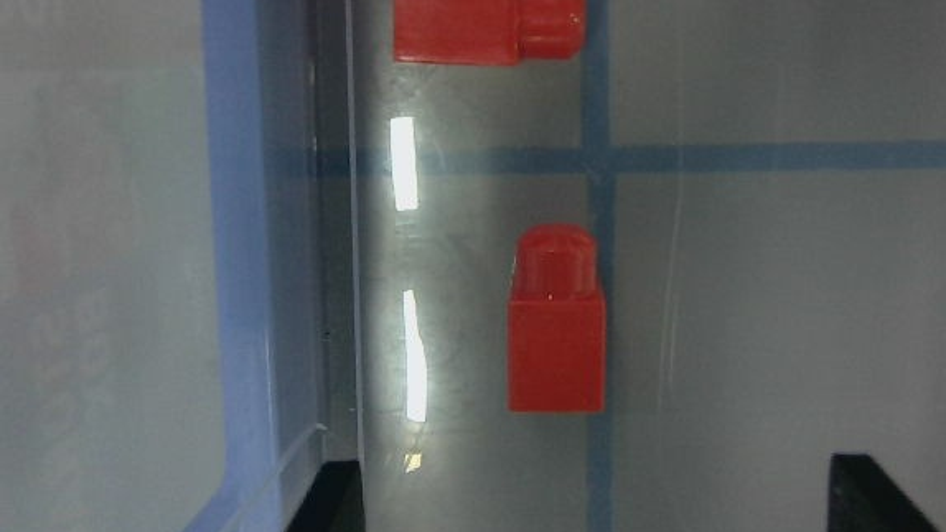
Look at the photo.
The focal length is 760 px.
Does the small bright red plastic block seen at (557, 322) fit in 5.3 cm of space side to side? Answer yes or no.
yes
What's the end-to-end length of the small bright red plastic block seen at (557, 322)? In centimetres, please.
6.2 cm
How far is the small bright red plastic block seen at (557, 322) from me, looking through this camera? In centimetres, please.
24.2 cm
